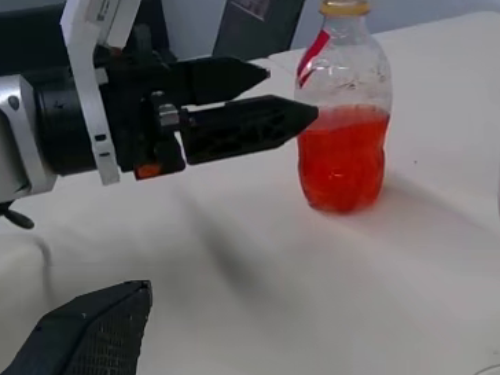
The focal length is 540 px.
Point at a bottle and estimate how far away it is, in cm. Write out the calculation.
Pixel: (344, 72)
Edge pixels: (296, 96), (390, 96)
Span in the image = 390 − 296 = 94 px
Actual span ≈ 6.4 cm
Distance from the camera = focal length × actual span ÷ span in the image = 540 × 6.4 ÷ 94 = 36.8 cm
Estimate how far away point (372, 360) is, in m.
0.279
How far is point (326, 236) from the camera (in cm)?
37.1
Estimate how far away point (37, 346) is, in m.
0.070
